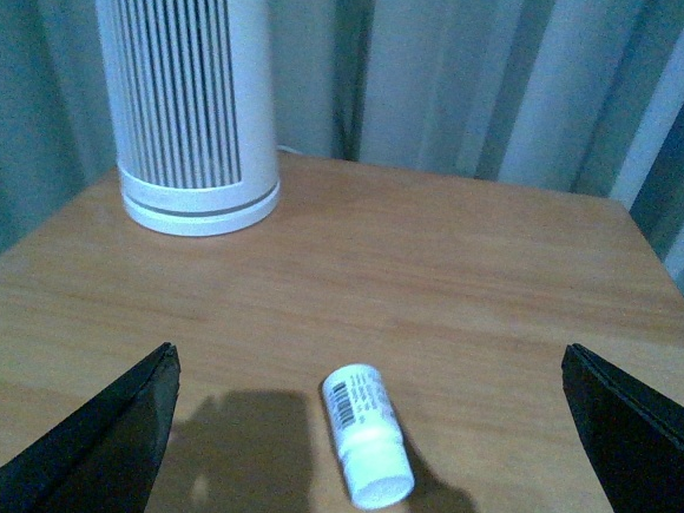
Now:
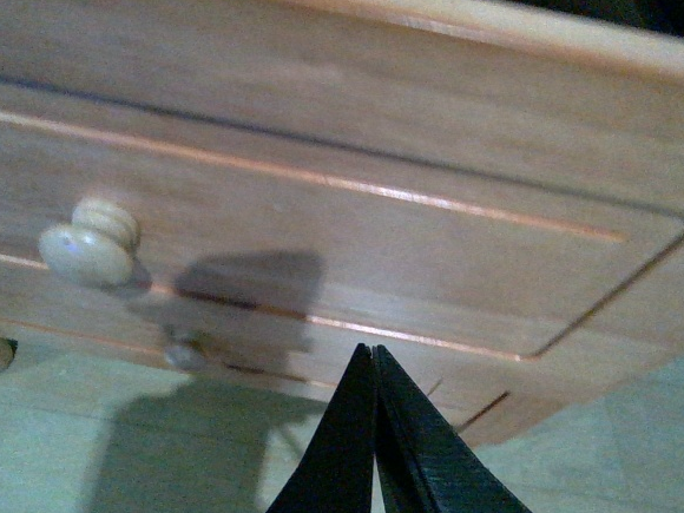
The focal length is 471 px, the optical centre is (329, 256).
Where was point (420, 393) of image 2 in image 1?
on the gripper
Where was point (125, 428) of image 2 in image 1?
out of view
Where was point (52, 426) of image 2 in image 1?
out of view
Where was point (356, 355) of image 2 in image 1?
on the gripper
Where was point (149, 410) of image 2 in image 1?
out of view
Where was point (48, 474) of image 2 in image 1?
out of view
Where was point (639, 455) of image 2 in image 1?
out of view
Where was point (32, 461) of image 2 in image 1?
out of view
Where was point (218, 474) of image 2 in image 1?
out of view
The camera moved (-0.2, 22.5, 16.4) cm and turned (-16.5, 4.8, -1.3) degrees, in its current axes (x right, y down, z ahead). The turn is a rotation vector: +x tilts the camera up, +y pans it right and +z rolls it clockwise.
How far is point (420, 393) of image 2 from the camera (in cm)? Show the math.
Match in image 1: it moves with the camera, so can't triangulate
Depth ~ 8.3 cm
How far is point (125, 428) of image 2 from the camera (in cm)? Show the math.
Match in image 1: out of view, so can't triangulate
Depth ~ 41.1 cm
